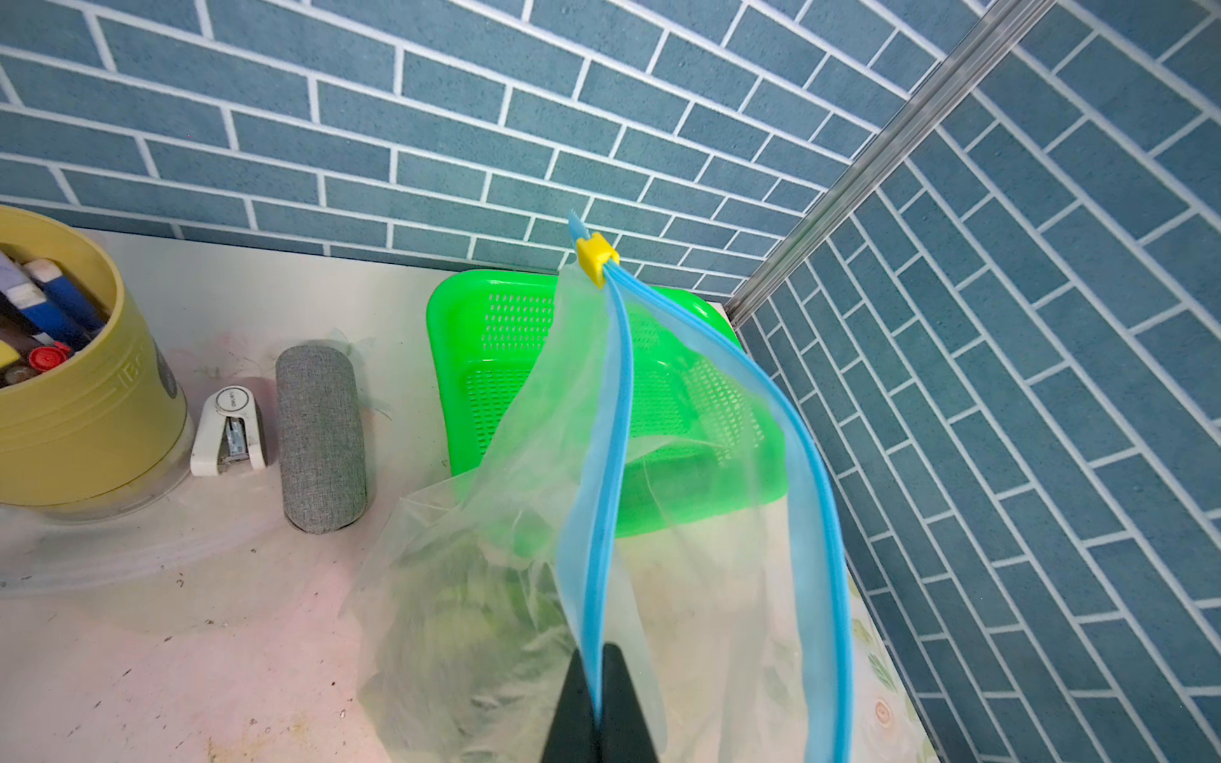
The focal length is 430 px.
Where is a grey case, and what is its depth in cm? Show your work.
Position in the image: (320, 437)
Edges: (311, 341), (329, 531)
Size in pixels = sqrt((329 - 311)^2 + (531 - 341)^2) = 191 px
True size: about 16.1 cm
Distance = focal length * true size / size in pixels = 430 * 16.1 / 191 = 36.2 cm
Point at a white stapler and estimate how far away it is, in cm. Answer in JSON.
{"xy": [231, 433], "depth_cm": 33.5}
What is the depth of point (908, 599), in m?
0.585
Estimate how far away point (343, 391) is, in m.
0.381
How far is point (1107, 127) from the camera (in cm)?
41.0
